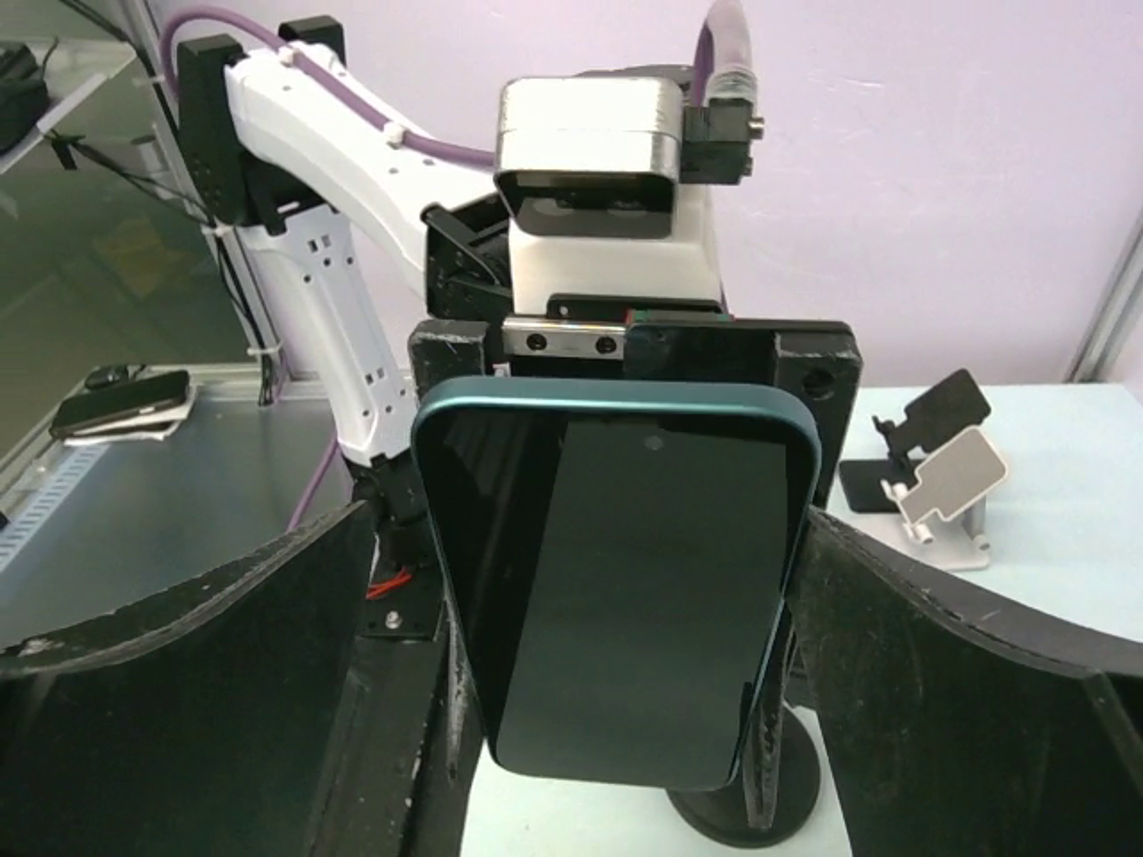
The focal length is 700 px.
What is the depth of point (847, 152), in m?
0.72
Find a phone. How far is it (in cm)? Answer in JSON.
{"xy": [617, 518], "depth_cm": 12.8}
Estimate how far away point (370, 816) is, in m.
0.48
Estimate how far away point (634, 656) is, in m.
0.16
